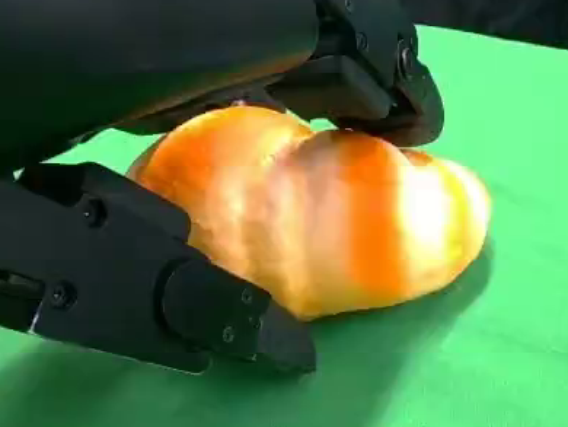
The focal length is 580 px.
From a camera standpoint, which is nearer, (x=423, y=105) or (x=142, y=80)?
(x=142, y=80)

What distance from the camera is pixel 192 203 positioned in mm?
127

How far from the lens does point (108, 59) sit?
6.5 cm

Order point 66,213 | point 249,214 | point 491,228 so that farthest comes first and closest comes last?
point 491,228, point 249,214, point 66,213

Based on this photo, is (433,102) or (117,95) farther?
(433,102)

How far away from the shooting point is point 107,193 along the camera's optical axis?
93 millimetres

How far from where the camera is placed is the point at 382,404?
0.433ft

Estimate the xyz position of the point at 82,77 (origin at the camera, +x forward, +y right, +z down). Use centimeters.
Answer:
(6.3, -2.2, -1.5)

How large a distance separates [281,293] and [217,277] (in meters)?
0.031

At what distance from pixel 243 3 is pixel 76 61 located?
0.086ft

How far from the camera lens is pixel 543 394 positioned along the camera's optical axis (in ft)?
0.434

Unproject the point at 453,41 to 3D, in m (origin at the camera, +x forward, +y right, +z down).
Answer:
(0.427, 0.129, -0.131)

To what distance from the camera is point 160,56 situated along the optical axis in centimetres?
6.9

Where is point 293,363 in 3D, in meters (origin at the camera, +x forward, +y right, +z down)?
(0.129, 0.002, 0.034)

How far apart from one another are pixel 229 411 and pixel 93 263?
0.061 meters

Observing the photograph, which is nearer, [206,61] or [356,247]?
[206,61]

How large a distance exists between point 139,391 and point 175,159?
0.056m

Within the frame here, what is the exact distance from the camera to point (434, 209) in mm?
147

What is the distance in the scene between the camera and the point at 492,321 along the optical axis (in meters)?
0.155

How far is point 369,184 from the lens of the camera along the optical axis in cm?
13.7

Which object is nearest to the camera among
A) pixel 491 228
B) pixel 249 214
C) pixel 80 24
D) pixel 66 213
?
pixel 80 24

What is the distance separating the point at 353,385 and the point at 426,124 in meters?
0.067
